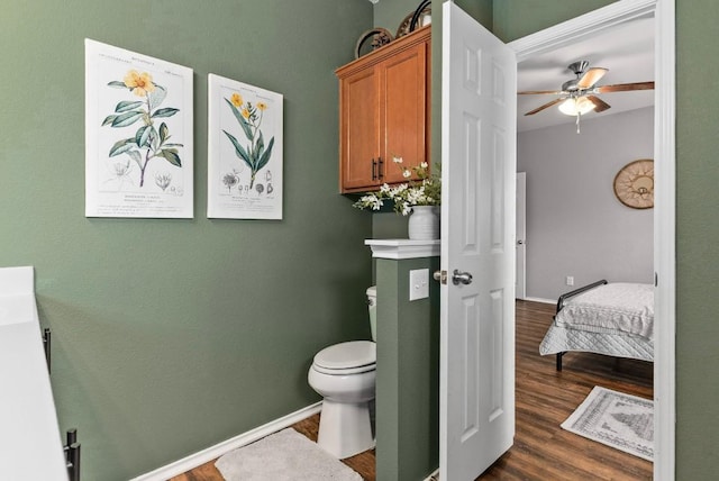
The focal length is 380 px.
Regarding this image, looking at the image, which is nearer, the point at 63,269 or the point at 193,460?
the point at 63,269

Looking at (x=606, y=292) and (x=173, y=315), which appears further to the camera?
(x=606, y=292)

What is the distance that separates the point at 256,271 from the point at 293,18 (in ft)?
4.93

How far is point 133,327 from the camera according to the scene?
171 centimetres

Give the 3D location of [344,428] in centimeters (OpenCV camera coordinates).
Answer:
(-8, 99, 199)

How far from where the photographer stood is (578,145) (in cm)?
543

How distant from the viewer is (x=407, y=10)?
8.01 feet

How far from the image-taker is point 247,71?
2.06 m

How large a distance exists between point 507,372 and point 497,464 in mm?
454

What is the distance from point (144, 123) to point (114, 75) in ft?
0.69

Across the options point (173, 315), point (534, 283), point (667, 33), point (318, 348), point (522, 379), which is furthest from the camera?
point (534, 283)

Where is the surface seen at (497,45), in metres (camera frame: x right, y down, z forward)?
(0.68, -0.97, 1.88)

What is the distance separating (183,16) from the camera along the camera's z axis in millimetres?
1830

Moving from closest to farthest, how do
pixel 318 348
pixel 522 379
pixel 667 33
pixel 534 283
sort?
pixel 667 33 < pixel 318 348 < pixel 522 379 < pixel 534 283

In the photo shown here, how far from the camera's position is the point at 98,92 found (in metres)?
1.58

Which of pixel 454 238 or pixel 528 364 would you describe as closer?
pixel 454 238

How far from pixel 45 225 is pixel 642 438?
308 centimetres

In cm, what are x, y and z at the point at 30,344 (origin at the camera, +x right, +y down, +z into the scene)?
(-72, 23, 83)

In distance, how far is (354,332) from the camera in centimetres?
265

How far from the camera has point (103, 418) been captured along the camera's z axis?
1.64m

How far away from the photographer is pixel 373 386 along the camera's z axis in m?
1.99

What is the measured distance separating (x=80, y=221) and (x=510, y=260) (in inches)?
79.4

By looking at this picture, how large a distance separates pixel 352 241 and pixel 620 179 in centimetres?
437
